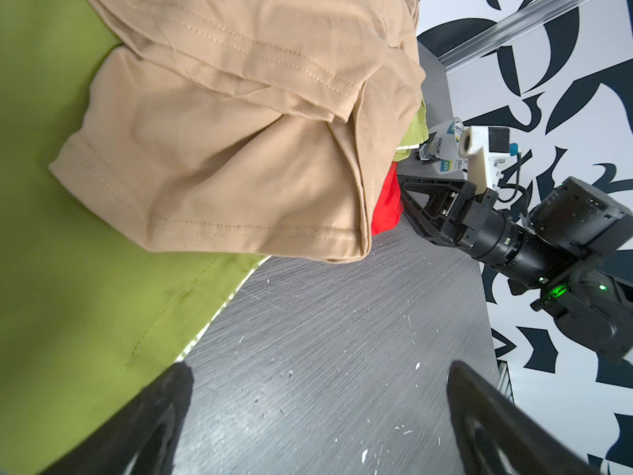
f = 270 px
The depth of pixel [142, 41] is 124 millimetres.
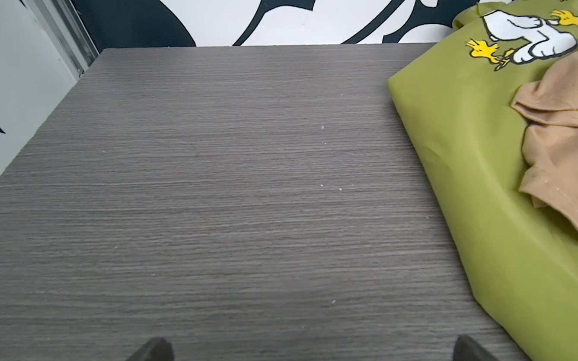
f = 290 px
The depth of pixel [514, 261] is 153 millimetres.
